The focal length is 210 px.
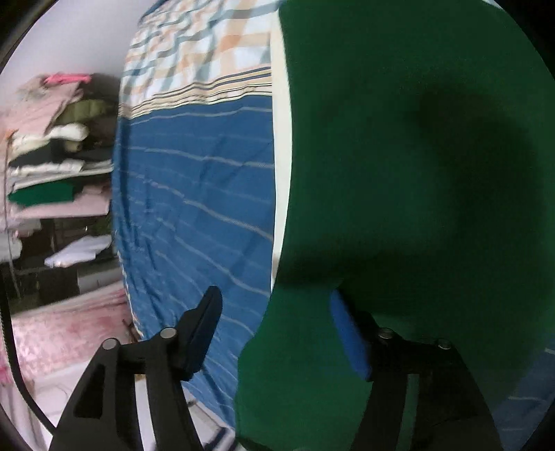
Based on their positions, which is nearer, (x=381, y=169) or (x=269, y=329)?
(x=381, y=169)

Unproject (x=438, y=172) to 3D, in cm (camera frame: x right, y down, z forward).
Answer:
(9.2, -3.5, 9.2)

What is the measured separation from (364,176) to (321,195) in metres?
0.030

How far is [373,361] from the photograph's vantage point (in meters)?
0.059

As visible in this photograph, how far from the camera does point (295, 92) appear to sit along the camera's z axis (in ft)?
0.424

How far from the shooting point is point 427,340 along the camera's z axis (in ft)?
0.333

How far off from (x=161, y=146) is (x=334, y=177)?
0.290 meters

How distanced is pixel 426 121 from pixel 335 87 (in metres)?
0.063

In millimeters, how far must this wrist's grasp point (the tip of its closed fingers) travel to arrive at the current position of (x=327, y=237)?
47

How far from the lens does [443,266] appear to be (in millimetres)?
98

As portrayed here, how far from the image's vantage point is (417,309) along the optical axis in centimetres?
10.8

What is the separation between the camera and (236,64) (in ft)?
0.576

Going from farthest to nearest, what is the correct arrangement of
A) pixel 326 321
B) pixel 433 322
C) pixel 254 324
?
1. pixel 254 324
2. pixel 326 321
3. pixel 433 322

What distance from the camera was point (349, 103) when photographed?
11.3cm

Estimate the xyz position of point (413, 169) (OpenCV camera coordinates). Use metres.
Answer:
(0.079, -0.037, 0.101)

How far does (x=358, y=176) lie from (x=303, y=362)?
0.470 feet

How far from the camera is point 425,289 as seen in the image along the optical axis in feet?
0.343

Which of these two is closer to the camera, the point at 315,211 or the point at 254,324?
the point at 315,211

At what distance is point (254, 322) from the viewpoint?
203 mm

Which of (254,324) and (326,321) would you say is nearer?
(326,321)

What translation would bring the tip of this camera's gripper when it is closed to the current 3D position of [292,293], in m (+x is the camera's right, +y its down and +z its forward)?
(0.011, 0.007, 0.023)

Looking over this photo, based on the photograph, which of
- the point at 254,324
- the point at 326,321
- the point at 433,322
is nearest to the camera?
the point at 433,322

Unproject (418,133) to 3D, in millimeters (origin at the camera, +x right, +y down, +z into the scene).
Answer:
(83, -59, 94)

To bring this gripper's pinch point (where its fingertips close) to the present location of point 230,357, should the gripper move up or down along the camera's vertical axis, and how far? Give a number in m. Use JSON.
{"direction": "down", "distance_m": 0.125}

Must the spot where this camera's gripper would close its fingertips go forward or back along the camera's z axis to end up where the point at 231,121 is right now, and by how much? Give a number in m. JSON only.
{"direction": "forward", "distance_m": 0.061}

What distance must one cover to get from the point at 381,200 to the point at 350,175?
24 millimetres

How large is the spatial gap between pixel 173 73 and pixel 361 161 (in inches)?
13.52
